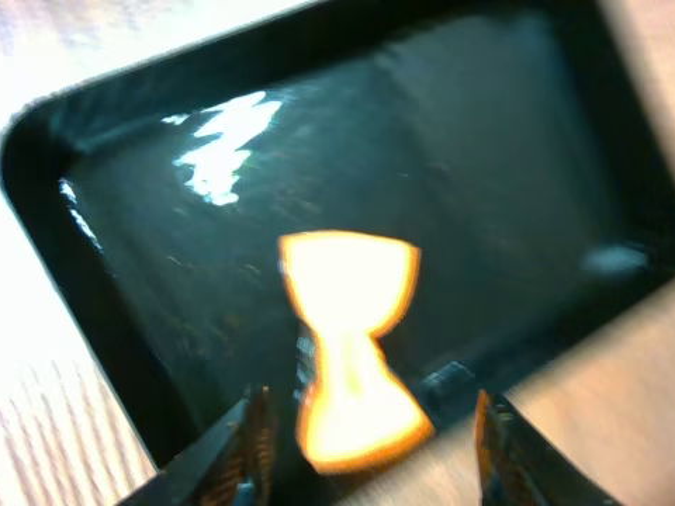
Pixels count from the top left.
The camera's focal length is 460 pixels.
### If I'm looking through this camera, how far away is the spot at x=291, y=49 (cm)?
21.1 centimetres

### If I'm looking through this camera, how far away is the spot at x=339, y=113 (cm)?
22.9 centimetres

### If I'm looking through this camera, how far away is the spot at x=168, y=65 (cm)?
18.7 centimetres

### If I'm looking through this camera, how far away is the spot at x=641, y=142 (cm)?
22.2 centimetres

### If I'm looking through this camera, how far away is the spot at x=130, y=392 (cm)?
18.0 centimetres

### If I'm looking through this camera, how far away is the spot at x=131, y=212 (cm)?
21.0 centimetres

